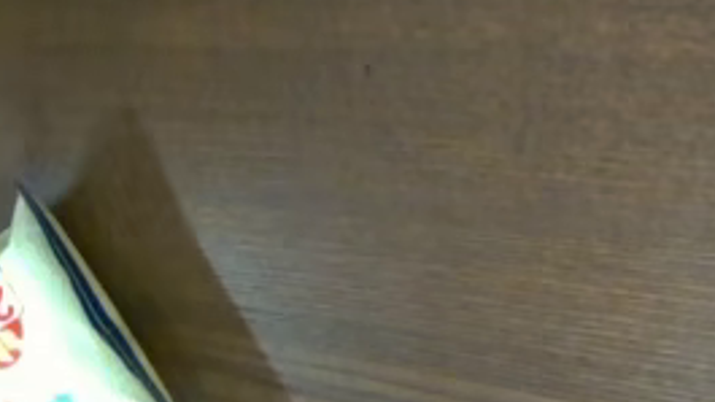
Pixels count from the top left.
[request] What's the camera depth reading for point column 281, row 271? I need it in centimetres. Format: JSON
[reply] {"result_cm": 29.3}
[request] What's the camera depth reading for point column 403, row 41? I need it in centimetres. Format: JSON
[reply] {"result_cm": 26.1}
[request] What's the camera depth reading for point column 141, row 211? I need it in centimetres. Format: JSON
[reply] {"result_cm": 31.1}
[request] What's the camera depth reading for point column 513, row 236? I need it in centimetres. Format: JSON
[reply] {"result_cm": 25.9}
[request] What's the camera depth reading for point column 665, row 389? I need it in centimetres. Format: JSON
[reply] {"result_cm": 25.1}
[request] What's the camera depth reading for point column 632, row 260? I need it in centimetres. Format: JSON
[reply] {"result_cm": 24.7}
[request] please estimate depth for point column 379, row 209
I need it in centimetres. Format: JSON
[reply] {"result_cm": 27.5}
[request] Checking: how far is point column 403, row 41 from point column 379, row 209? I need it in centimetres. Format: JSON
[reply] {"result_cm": 5.2}
